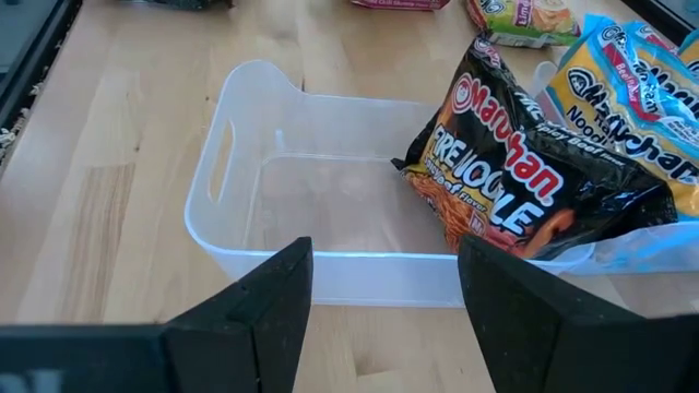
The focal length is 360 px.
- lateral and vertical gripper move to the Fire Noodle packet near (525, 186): 0.072 metres right, then 0.001 metres up.
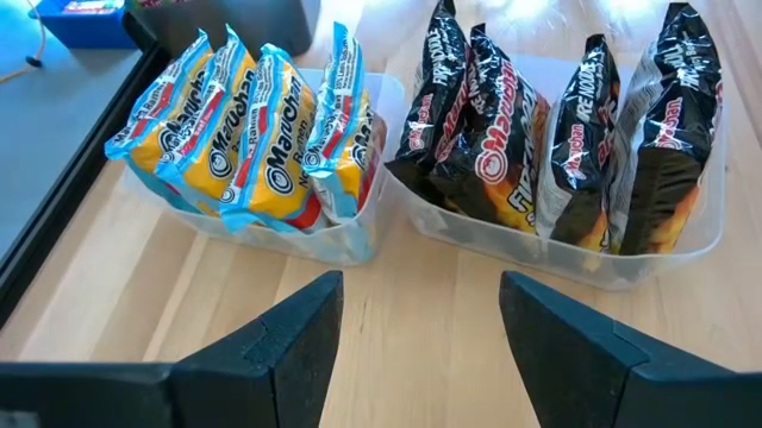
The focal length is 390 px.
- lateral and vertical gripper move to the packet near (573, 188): 0.086 metres right, then 0.003 metres up.
